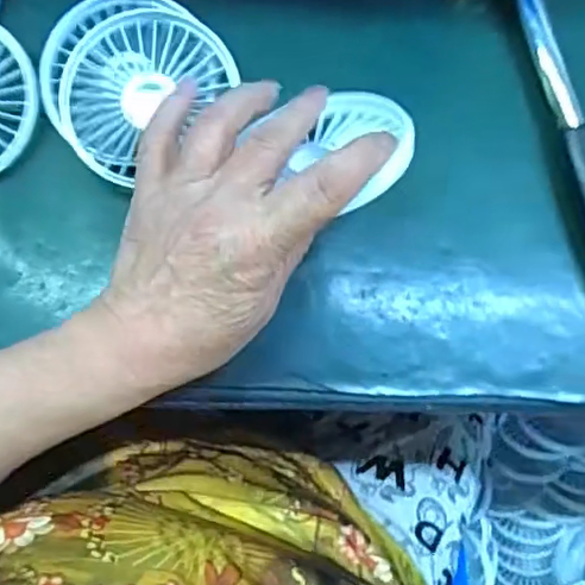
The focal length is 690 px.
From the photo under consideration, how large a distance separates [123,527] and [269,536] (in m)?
0.10

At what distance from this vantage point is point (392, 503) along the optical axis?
515 mm

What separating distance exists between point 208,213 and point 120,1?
0.15m

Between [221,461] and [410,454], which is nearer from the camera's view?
[221,461]

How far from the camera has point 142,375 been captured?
28.0cm

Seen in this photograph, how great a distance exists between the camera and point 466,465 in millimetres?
547

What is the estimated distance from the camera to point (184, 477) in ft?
1.19

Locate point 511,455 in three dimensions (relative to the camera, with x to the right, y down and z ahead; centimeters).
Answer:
(23.0, 18.0, 78.4)

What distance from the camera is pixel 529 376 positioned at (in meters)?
0.36

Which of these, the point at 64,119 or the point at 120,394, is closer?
the point at 120,394

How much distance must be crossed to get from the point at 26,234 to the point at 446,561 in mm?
382

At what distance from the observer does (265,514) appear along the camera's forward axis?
1.163 ft

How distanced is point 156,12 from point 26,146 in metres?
0.10

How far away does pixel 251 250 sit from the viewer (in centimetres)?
27.4

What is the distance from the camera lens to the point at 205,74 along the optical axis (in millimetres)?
360

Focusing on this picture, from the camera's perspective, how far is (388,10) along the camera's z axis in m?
0.41

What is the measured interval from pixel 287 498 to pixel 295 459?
0.10m

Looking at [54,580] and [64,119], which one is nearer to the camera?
[54,580]

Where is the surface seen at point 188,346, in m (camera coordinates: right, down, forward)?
(-0.044, 0.023, 0.280)

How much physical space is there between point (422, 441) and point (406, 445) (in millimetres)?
13

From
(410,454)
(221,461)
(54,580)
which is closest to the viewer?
(54,580)

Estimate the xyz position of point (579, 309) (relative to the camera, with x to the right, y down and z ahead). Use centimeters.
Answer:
(13.8, 1.0, 37.0)

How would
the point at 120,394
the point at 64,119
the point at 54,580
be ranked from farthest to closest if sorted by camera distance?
the point at 64,119, the point at 120,394, the point at 54,580
